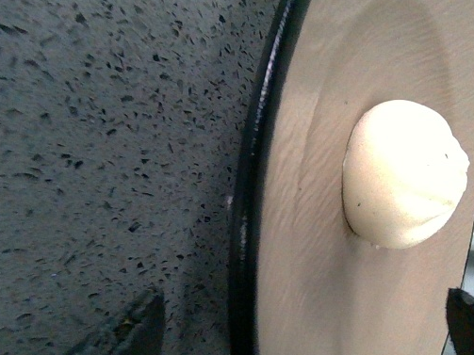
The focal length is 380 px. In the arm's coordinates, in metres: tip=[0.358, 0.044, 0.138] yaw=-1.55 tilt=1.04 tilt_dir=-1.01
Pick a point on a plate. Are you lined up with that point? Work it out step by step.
Plate: pixel (305, 296)
Where the gripper would land if it went straight down: (197, 279)
Gap right in the image ≈ 0.027 m
Gap up in the image ≈ -0.007 m
Image right, in the arm's axes = (cos(yaw), sin(yaw)) = (cos(-1.55), sin(-1.55)) = (0.021, -1.000)
Image up, in the arm's axes = (-sin(yaw), cos(yaw)) = (1.000, 0.021)
Move = gap right * image right + gap up * image up = 0.027 * (0.021, -1.000) + (-0.007) * (1.000, 0.021) = (-0.006, -0.027) m
New position = tip + move = (0.358, 0.044) + (-0.006, -0.027) = (0.352, 0.017) m
Distance to move = sqrt((-0.006)^2 + (-0.027)^2) = 0.028 m
Lined up (within 0.02 m)? 0.028 >= 0.02, so no
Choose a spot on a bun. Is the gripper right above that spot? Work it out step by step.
Bun: pixel (404, 173)
Where the gripper would land if it went straight down: (197, 279)
Gap right in the image ≈ 0.044 m
Gap up in the image ≈ 0.035 m
Image right, in the arm's axes = (cos(yaw), sin(yaw)) = (cos(-1.55), sin(-1.55)) = (0.021, -1.000)
Image up, in the arm's axes = (-sin(yaw), cos(yaw)) = (1.000, 0.021)
Move = gap right * image right + gap up * image up = 0.044 * (0.021, -1.000) + 0.035 * (1.000, 0.021) = (0.036, -0.043) m
New position = tip + move = (0.358, 0.044) + (0.036, -0.043) = (0.394, 0.001) m
Distance to move = sqrt(0.036^2 + (-0.043)^2) = 0.056 m
Lined up (within 0.02 m)? 0.056 >= 0.02, so no
